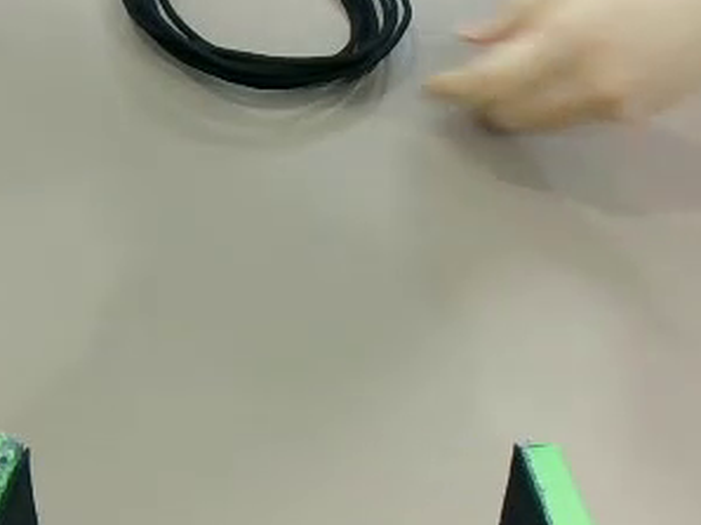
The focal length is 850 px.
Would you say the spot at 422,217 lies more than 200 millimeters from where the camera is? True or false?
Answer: true
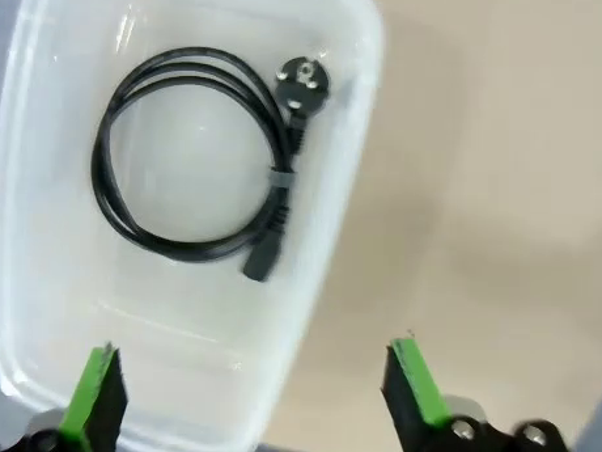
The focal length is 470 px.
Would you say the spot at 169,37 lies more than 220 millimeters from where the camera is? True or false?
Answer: true
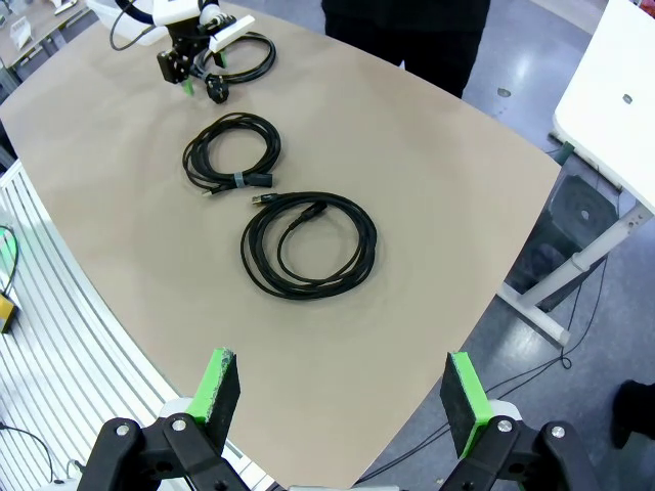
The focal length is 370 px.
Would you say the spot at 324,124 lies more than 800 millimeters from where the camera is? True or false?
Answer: false
